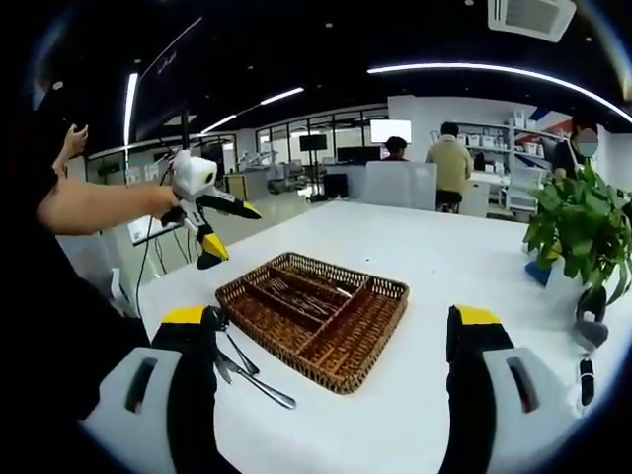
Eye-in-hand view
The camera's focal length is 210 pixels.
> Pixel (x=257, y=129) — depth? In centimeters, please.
567.9 centimeters
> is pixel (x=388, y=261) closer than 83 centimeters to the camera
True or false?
True
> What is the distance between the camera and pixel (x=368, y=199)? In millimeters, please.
1252 millimeters
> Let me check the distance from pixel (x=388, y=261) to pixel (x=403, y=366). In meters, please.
0.354 meters
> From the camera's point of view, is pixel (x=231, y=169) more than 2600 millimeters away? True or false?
True
